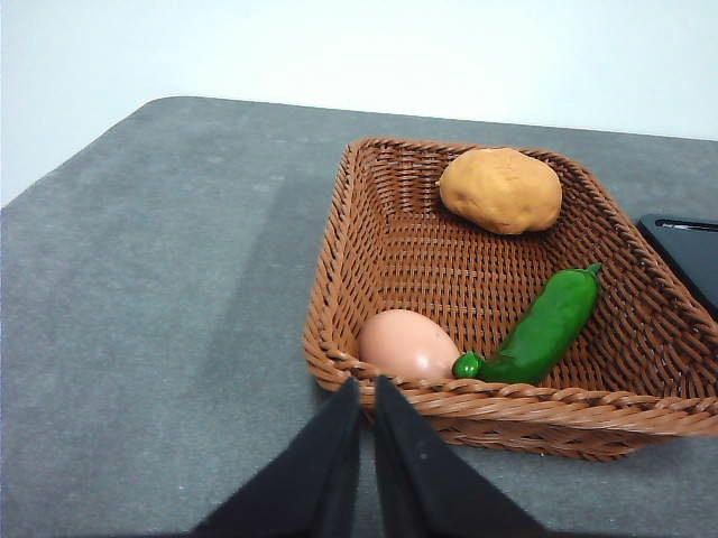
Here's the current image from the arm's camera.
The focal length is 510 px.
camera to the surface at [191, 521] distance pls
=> Around 21.3 centimetres.
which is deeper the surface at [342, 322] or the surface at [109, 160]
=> That's the surface at [109, 160].
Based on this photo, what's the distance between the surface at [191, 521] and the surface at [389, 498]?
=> My estimate is 15.2 centimetres.
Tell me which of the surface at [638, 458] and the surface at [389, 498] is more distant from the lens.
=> I think the surface at [638, 458].
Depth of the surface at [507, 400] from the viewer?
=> Around 20.7 centimetres.
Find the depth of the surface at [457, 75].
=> It's roughly 70.7 centimetres from the lens.
